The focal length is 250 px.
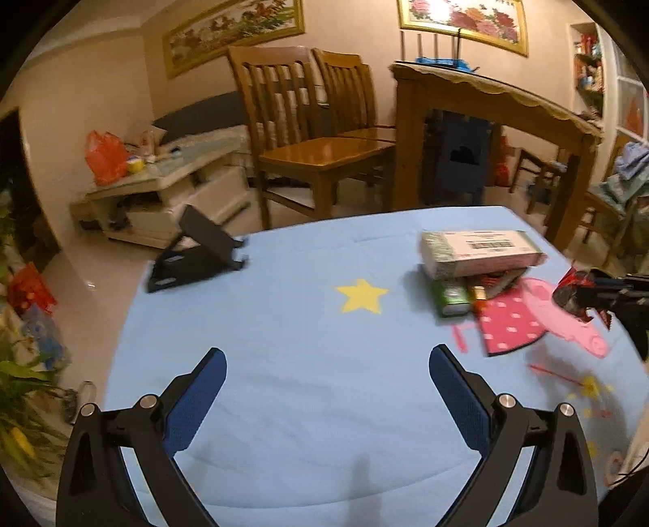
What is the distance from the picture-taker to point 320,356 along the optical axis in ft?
0.664

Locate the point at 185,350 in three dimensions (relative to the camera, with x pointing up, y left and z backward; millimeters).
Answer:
(-70, 139, -210)

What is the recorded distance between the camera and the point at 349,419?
6.30 inches

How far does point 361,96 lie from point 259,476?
5.410 ft

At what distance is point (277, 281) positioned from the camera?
274 millimetres

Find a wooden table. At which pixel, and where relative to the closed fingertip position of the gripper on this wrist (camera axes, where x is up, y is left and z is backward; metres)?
(486,101), offset (0.605, -0.510, -0.386)

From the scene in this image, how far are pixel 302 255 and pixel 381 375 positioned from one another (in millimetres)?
178

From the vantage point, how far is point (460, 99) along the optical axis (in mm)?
554

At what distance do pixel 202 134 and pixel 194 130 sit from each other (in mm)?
228

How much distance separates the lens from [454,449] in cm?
13.0

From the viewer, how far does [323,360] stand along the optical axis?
0.199 m

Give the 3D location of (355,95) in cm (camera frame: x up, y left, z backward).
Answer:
(106.7, -16.6, -115.4)

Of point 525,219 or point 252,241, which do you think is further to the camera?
point 525,219

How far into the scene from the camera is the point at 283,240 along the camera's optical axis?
1.092ft

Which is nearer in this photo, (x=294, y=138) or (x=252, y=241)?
(x=252, y=241)

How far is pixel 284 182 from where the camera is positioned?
1.680 m

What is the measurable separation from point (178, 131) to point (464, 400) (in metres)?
3.366

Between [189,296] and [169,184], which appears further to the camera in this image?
[169,184]

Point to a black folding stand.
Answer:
[198, 251]
